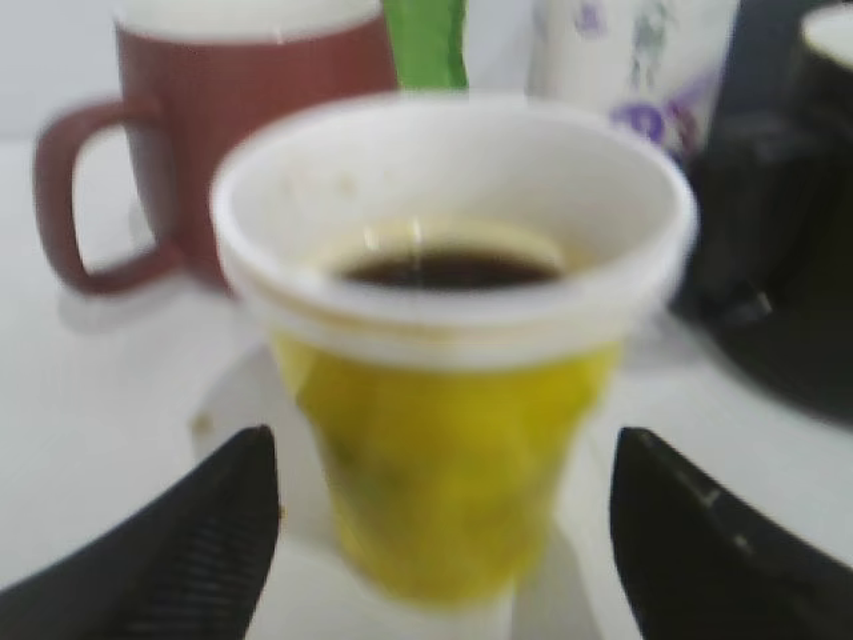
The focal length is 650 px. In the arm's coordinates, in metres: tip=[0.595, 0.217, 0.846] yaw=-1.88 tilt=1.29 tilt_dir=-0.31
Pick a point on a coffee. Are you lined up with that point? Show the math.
Coffee: at (451, 271)
Going straight down, the gripper lands at: (436, 571)
Gap right in the image ≈ 0.001 m
Gap up in the image ≈ 0.032 m
Image right, in the arm's axes = (cos(yaw), sin(yaw)) = (cos(-1.88), sin(-1.88)) = (-0.304, -0.953)
Image up, in the arm's axes = (-sin(yaw), cos(yaw)) = (0.953, -0.304)
Move = gap right · image right + gap up · image up = 0.001 · (-0.304, -0.953) + 0.032 · (0.953, -0.304) = (0.030, -0.011) m
Goal = tip + move = (0.595, 0.217) + (0.030, -0.011) = (0.625, 0.206) m
Length of the move = √(0.030² + (-0.011)²) = 0.032 m
Lined up (within 0.02 m)? 0.032 ≥ 0.02, so no
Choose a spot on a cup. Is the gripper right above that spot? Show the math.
Cup: at (453, 347)
Going straight down, the gripper lands at: (436, 571)
Gap right in the image ≈ -0.001 m
Gap up in the image ≈ -0.018 m, after correcting for the viewing angle (in raw pixels, the point is above the landing spot)
Image right, in the arm's axes = (cos(yaw), sin(yaw)) = (cos(-1.88), sin(-1.88)) = (-0.304, -0.953)
Image up, in the arm's axes = (-sin(yaw), cos(yaw)) = (0.953, -0.304)
Move = gap right · image right + gap up · image up = -0.001 · (-0.304, -0.953) + (-0.018) · (0.953, -0.304) = (-0.017, 0.006) m
Goal = tip + move = (0.595, 0.217) + (-0.017, 0.006) = (0.578, 0.223) m
Length of the move = √((-0.017)² + 0.006²) = 0.018 m
Lined up (within 0.02 m)? 0.018 < 0.02, so yes
